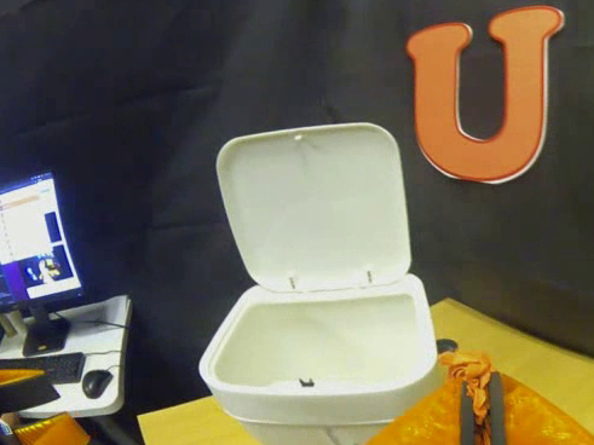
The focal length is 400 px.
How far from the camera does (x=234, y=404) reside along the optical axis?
11.59 inches

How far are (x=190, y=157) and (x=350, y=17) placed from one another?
571mm

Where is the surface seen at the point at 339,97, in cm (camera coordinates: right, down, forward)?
(8.5, -34.0, 89.8)

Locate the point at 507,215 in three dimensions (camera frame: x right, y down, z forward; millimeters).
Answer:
(314, -10, 516)

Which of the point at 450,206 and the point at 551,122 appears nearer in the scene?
the point at 551,122

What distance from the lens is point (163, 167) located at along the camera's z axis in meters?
1.083

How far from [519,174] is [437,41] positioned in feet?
0.982

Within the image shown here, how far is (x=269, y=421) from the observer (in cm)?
29.2

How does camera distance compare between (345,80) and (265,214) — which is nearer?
(265,214)

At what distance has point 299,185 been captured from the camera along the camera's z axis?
42.9cm

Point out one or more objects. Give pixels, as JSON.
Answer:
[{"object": "crumpled orange paper", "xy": [471, 367]}, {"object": "bin", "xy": [324, 362]}]

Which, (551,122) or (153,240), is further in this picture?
(153,240)

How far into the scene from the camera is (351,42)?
817 mm

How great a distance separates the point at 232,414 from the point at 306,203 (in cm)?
26.0

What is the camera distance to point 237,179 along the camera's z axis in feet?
1.441

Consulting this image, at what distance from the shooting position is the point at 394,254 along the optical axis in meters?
0.435

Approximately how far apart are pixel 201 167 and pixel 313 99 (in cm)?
35.7

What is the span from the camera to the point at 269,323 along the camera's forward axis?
489 millimetres
